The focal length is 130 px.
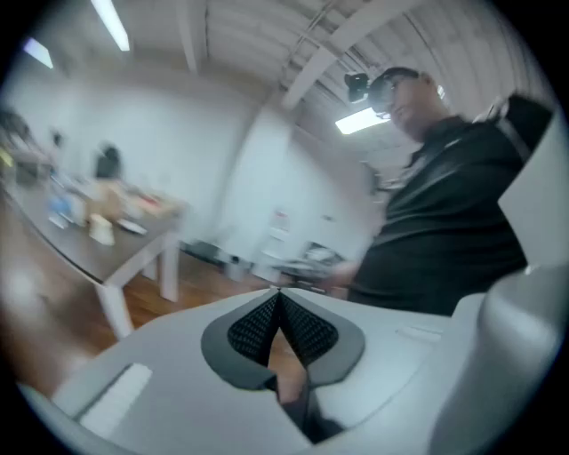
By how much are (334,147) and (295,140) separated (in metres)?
0.757

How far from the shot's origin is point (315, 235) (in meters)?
2.465

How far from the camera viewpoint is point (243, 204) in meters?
2.054

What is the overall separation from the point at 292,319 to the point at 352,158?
10.052 ft

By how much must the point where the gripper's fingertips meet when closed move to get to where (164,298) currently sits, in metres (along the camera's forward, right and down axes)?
(0.750, -1.002, 0.581)

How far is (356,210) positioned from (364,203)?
0.248m

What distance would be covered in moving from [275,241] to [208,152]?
1811 millimetres

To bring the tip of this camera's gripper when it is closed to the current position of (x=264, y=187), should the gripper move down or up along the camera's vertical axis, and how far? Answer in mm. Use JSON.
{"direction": "up", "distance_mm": 639}

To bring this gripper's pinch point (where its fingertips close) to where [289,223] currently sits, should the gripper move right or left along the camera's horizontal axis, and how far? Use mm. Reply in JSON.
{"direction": "right", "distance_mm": 155}

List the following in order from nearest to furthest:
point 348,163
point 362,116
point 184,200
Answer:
point 362,116, point 184,200, point 348,163

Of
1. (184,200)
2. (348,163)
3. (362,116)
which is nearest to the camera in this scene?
(362,116)

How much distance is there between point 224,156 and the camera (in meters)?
1.869

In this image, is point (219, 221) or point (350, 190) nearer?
point (219, 221)

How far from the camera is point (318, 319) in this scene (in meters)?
0.063

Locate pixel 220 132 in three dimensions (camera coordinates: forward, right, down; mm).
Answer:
(1777, -949, -1464)

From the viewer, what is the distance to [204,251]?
1981mm

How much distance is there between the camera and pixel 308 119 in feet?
6.608

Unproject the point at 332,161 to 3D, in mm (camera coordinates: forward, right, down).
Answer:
(2290, 996, -1203)

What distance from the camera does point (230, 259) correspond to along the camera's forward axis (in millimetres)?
1930

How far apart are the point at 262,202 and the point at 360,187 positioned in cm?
202.8

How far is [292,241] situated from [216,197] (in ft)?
4.883

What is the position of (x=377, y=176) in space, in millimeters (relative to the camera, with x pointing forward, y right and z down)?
(2531, 2188, -1095)

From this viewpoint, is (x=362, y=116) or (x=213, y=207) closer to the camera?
(x=362, y=116)

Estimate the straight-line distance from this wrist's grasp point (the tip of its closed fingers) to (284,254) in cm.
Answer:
229.0

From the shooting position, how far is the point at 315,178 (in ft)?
7.449

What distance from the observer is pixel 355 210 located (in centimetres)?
255.2

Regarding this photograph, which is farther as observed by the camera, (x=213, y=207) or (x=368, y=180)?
(x=368, y=180)
